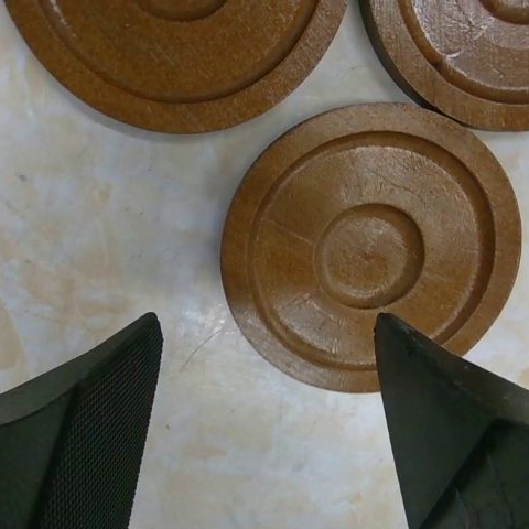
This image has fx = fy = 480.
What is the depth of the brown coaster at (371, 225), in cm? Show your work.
Real size ≈ 10.8 cm
Edges: (229, 303), (509, 184)
Size in pixels = √((509 - 229)² + (303 - 184)²) = 304 px
Distance from the camera = focal length × real size / size in pixels = 480 × 10.8 / 304 = 17.1 cm
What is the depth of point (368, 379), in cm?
18.9
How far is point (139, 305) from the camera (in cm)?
18.7
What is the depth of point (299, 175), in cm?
16.6
